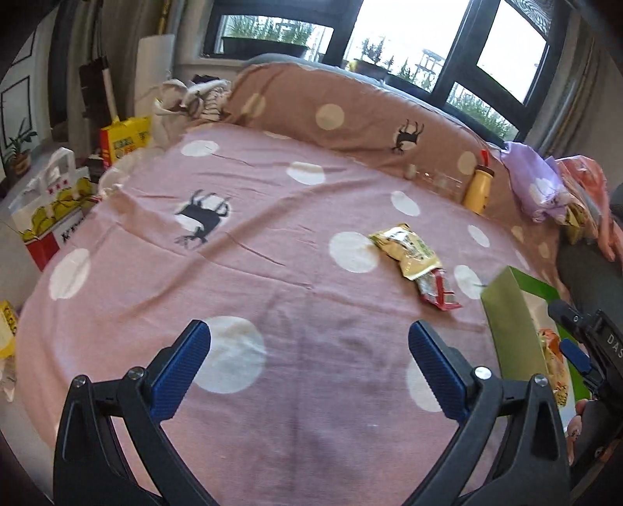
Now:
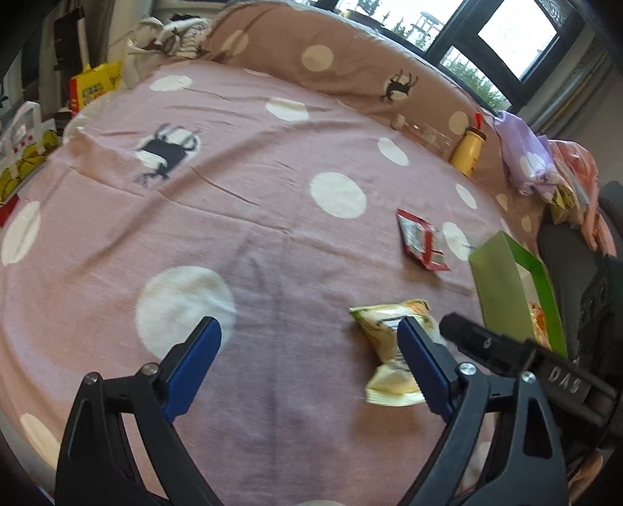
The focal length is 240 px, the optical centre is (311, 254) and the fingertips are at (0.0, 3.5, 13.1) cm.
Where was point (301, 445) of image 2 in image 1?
[318, 463]
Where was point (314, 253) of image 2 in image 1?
[332, 305]
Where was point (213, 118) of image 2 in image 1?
[240, 185]
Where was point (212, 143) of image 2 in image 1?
[242, 209]
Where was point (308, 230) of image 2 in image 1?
[328, 285]
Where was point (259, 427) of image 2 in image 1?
[282, 446]
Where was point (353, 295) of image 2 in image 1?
[367, 339]
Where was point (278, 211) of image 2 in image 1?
[301, 270]
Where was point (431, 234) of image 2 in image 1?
[442, 278]
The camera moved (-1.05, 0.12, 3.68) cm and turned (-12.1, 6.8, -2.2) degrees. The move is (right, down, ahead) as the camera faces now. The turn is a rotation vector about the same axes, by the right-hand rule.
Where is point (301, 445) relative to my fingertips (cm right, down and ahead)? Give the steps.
In image 1: (318, 463)
Lens distortion: too large to triangulate
Estimated depth ≈ 11.7 cm
Right of the camera ≈ -0.7 cm
Down from the camera ≈ 12.2 cm
Offset = (right, down, depth) - fingertips = (-0.7, 12.2, 11.7) - (0.0, 3.5, 13.1) = (-0.7, 8.7, -1.4) cm
Would the fingertips close on that exact spot? no
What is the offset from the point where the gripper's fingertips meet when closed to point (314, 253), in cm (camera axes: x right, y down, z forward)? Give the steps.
In image 1: (332, 305)
Lens distortion: too large to triangulate
Estimated depth ≈ 20.5 cm
Right of the camera = (x - centre x) × depth / focal length = (314 - 311) × 20.5 / 240 = 0.3 cm
Down from the camera = (y - centre y) × depth / focal length = (253 - 254) × 20.5 / 240 = -0.1 cm
Offset = (right, down, depth) - fingertips = (0.3, -0.1, 20.5) - (0.0, 3.5, 13.1) = (0.3, -3.6, 7.4) cm
Would the fingertips close on that exact spot? no
